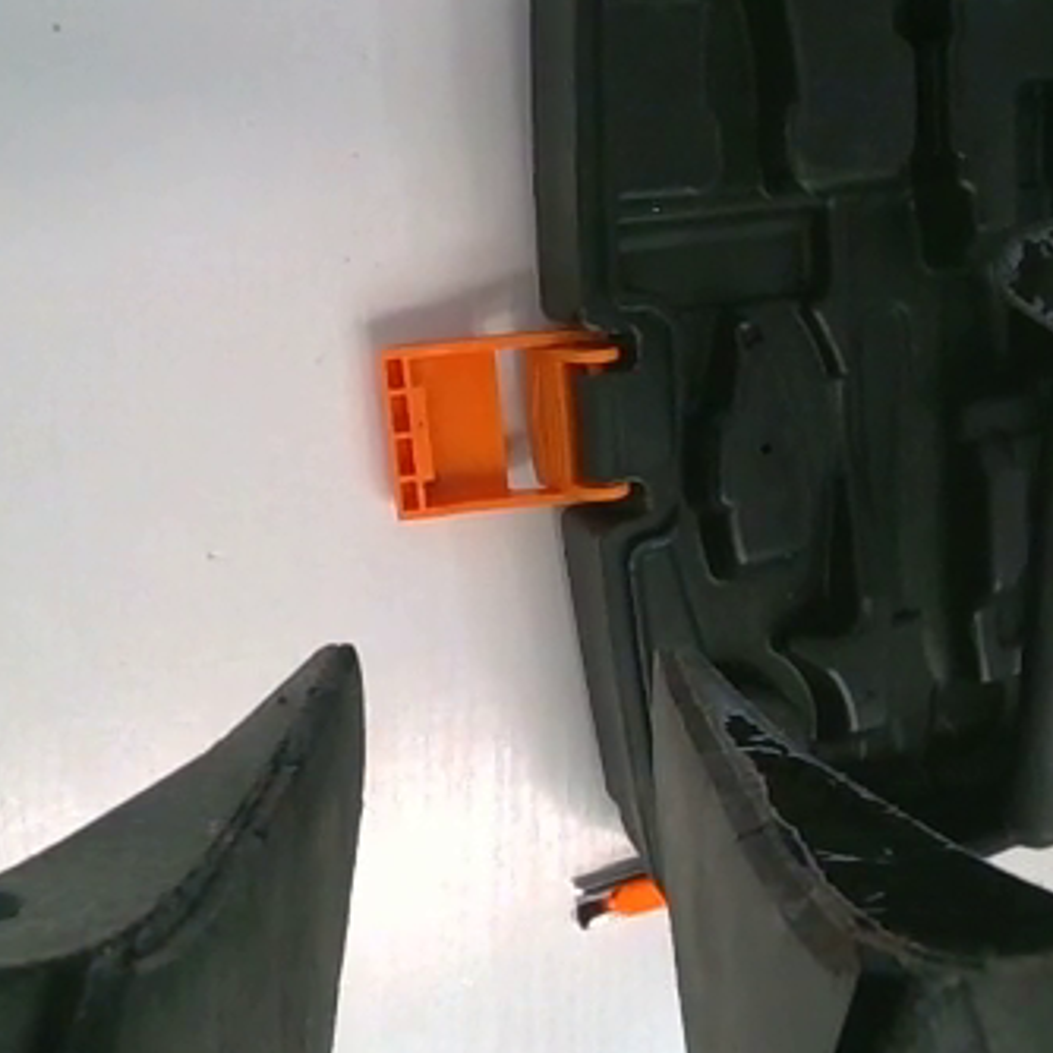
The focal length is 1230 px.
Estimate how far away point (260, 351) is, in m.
0.248
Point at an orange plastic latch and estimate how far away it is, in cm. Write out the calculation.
Location: (483, 424)
Endpoints: (384, 433), (578, 415)
Span in the image = sqrt((578 - 384)^2 + (433 - 415)^2) = 195 px
True span ≈ 4.1 cm
Depth = focal length * true span / span in the image = 1230 * 4.1 / 195 = 25.9 cm
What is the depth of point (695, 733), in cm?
11.5
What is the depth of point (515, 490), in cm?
26.8
